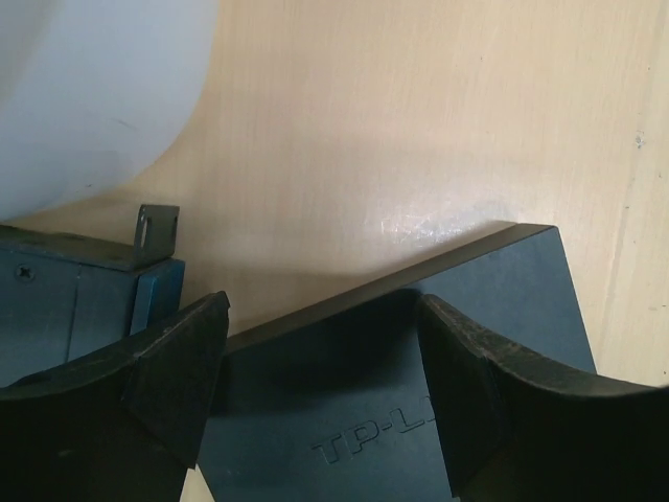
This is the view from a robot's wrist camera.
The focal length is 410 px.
Operator: what depth is the dark box at x=502, y=294 at
No need to be exact. Tell me briefly.
Robot: Estimated at 15 centimetres.
Operator: what is distance between the point at x=529, y=372 and the dark box at x=502, y=294
No need to be exact. Tell me briefly.
Robot: Straight line: 8 centimetres.
Operator: Would you say the point at x=70, y=463 sits under 3 centimetres away from the camera?
Robot: No
Operator: Is the point at x=359, y=233 more distant from the camera than 24 centimetres?
Robot: No
Operator: Which is nearer to us in this shot, the point at x=529, y=372 or the point at x=374, y=145? Tell me briefly.
Robot: The point at x=529, y=372 sits closer.
Operator: The point at x=490, y=265 is how far from the camera? No need to be exact. Tell me briefly.
Robot: Its depth is about 15 centimetres.
